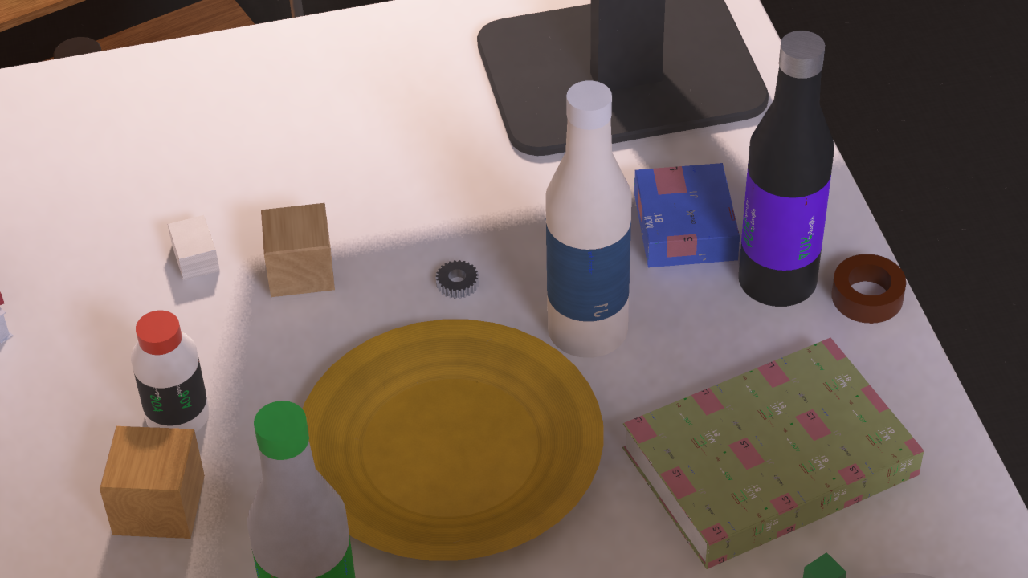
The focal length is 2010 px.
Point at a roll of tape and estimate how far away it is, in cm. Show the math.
Pixel: (866, 303)
Opposite edges: (832, 282), (904, 294)
Size in pixels = √((904 − 832)² + (294 − 282)²) = 73 px
Real size ≈ 5.3 cm
Distance from the camera = focal length × real size / size in pixels = 2010 × 5.3 / 73 = 145.9 cm
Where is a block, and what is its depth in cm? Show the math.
Pixel: (152, 482)
Opposite edges: (149, 536), (154, 427)
Size in pixels = √((154 − 149)² + (536 − 427)²) = 109 px
Real size ≈ 7.5 cm
Distance from the camera = focal length × real size / size in pixels = 2010 × 7.5 / 109 = 138.3 cm
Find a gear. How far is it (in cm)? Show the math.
Pixel: (460, 286)
Opposite edges: (436, 279), (478, 279)
Size in pixels = 478 − 436 = 42 px
Real size ≈ 3.2 cm
Distance from the camera = focal length × real size / size in pixels = 2010 × 3.2 / 42 = 153.1 cm
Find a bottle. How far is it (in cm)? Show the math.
Pixel: (169, 374)
Opposite edges: (136, 380), (200, 365)
Size in pixels = √((200 − 136)² + (380 − 365)²) = 66 px
Real size ≈ 4.5 cm
Distance from the camera = focal length × real size / size in pixels = 2010 × 4.5 / 66 = 137.0 cm
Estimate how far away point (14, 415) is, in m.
1.46
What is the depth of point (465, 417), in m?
1.44
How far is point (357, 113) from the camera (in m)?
1.67
